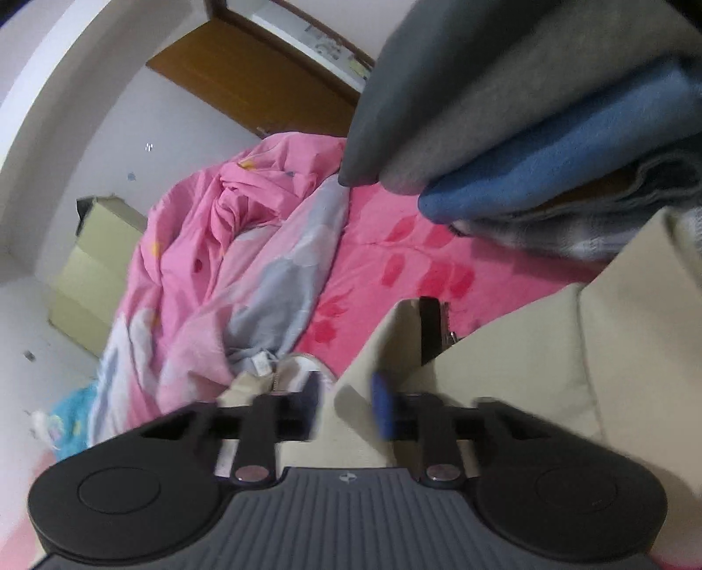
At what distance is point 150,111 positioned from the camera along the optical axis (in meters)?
1.781

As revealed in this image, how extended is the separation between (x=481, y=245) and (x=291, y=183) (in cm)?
62.4

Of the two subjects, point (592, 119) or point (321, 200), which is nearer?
point (592, 119)

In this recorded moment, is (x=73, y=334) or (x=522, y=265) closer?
(x=522, y=265)

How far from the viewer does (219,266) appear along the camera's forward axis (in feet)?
2.348

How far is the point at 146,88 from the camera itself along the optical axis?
1696mm

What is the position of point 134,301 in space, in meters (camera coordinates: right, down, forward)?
(-0.502, 0.003, 0.646)

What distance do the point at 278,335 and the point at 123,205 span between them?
2157mm

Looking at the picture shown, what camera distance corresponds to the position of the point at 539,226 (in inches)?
6.23

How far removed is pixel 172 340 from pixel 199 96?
1871 mm

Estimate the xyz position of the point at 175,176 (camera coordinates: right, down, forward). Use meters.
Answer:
(-1.254, -0.896, 2.010)

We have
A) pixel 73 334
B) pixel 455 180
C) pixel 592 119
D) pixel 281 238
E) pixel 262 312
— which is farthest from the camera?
pixel 73 334

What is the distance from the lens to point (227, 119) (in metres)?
1.959

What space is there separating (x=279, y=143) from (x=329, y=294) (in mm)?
522

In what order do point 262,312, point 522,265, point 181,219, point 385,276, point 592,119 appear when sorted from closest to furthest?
point 592,119 < point 522,265 < point 385,276 < point 262,312 < point 181,219

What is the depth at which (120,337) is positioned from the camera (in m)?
0.610

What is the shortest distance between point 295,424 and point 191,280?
2.270ft

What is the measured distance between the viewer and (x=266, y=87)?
1832 mm

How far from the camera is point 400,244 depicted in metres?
0.398

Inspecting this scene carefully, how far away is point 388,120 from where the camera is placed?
0.501ft

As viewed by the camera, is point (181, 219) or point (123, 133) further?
point (123, 133)

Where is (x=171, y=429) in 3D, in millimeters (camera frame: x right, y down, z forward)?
(-46, 33, 71)

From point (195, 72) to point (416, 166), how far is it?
2254 mm
